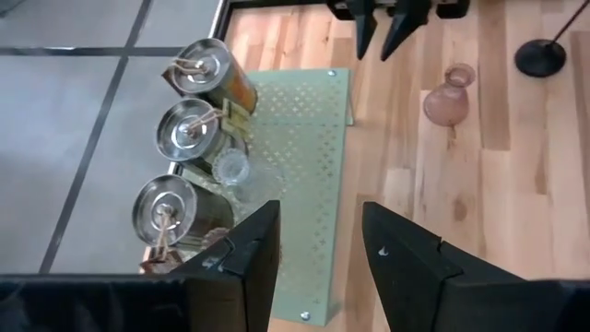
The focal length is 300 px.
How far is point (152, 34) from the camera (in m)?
1.988
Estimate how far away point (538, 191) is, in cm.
43.2
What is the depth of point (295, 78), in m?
0.425
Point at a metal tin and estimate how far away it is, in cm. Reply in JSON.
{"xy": [199, 208], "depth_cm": 30.0}
